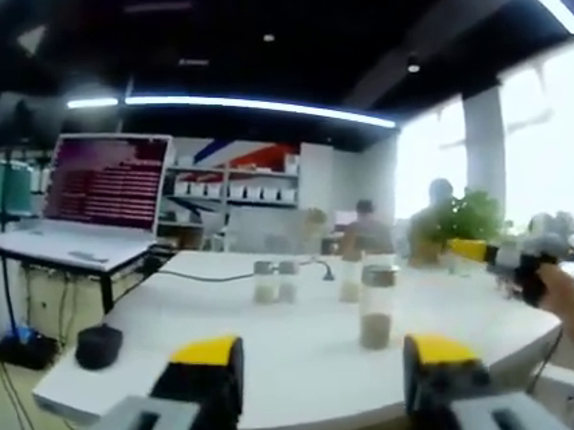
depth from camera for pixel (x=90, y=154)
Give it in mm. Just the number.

560

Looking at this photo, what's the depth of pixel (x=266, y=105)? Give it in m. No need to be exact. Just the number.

3.90

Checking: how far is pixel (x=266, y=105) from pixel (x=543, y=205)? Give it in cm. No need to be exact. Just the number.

375

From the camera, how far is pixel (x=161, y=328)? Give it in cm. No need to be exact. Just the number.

40

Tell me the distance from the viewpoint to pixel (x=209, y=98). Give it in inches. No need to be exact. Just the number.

146

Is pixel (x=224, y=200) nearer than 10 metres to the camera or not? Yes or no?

yes

